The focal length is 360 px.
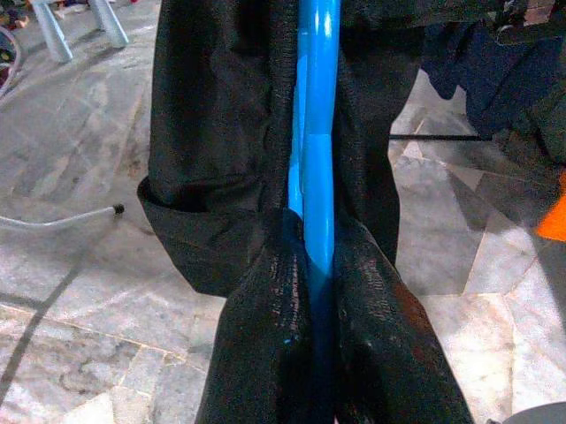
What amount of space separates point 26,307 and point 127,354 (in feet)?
0.94

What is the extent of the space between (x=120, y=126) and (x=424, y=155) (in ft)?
3.43

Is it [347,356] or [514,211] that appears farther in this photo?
[514,211]

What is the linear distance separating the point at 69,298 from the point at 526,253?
1.15m

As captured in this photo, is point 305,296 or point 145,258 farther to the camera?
point 145,258

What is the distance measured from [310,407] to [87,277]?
3.161 feet

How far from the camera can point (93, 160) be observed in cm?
115.2

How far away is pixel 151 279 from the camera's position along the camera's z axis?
34.51 inches

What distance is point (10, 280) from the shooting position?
87.6cm

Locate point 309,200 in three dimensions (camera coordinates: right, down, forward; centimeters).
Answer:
(0.5, -0.3, 7.8)

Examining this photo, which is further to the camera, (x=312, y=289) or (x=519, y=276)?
(x=519, y=276)

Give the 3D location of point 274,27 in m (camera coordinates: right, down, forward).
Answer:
(-0.004, -0.051, 0.098)

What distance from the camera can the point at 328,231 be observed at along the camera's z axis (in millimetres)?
75

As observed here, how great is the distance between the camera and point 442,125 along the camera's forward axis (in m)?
1.28

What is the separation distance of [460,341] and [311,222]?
2.866 ft

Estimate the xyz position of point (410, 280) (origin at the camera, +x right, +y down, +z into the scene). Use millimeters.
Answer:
(304, 168, 897)

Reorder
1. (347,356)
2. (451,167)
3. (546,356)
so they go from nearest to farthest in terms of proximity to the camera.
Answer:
(347,356) < (546,356) < (451,167)

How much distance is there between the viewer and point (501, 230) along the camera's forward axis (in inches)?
39.03

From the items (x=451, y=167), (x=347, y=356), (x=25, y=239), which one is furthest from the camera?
(x=451, y=167)

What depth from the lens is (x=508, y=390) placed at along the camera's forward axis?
0.76 m

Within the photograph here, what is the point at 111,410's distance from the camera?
2.308 ft

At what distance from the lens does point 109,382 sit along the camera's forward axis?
734mm

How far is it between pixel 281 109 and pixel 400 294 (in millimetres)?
64
